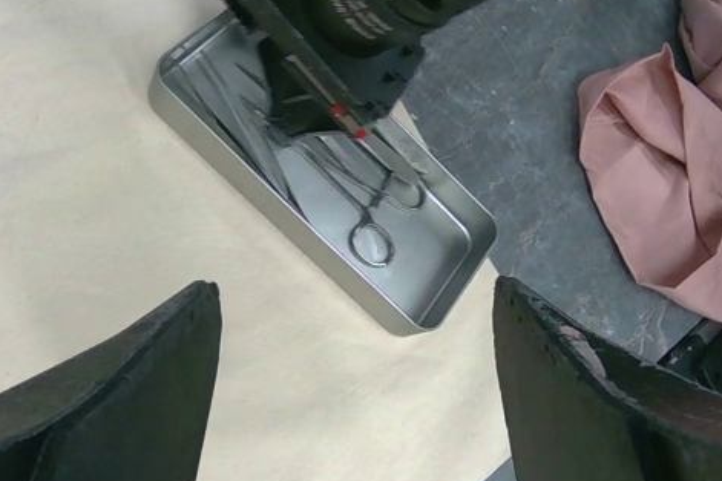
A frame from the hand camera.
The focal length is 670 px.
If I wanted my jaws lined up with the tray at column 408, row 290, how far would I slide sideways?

right by 2.9cm

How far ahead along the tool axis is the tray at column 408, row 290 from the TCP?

12.7cm

